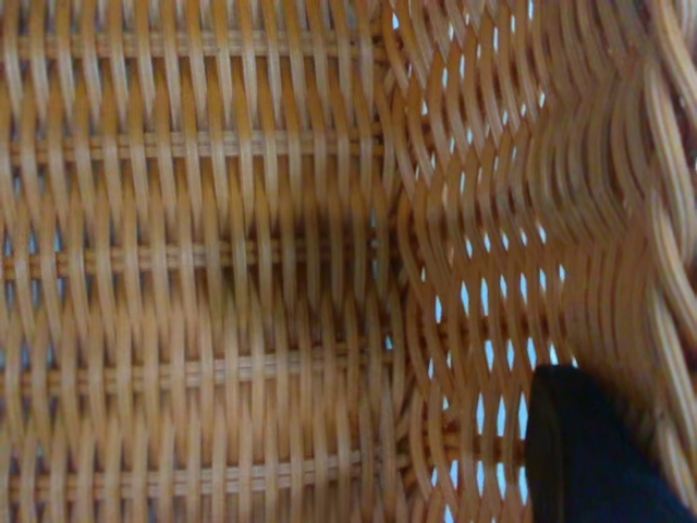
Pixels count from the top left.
Distance from the woven wall @ (218, 262) to the spot at (276, 190)?
Answer: About 1.2 inches
Depth of the woven wall @ (218, 262) from the viewer?
Answer: About 8.4 inches
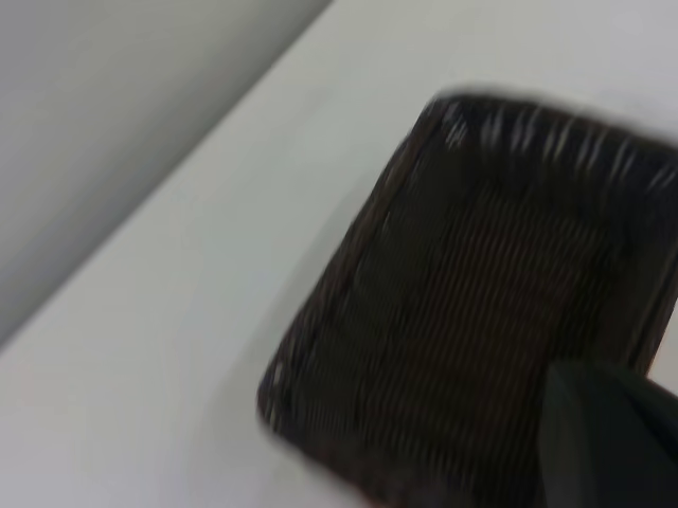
Distance from the black basket @ (477, 318) to the spot at (285, 290)?
Answer: About 7.3 inches
Depth of the spot at (27, 367) from the viewer?
Answer: About 25.7 inches
